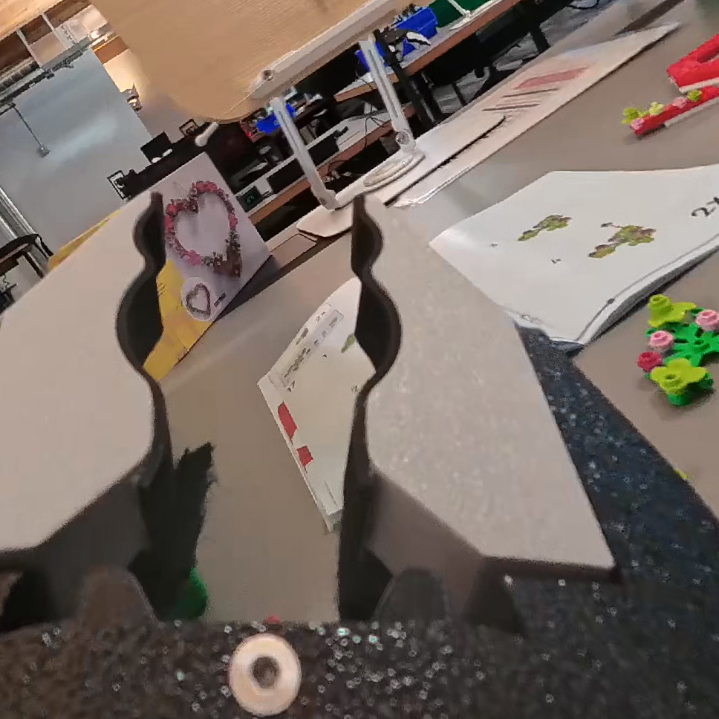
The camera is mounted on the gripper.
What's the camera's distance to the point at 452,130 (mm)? roughly 674 millimeters
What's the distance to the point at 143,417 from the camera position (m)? roughly 0.076 meters
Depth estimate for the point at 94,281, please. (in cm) roughly 9.5 centimeters
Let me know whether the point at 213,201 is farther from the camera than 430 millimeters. yes
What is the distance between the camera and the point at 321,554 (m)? roughly 0.243 meters
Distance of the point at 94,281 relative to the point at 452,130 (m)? roughly 0.647 meters
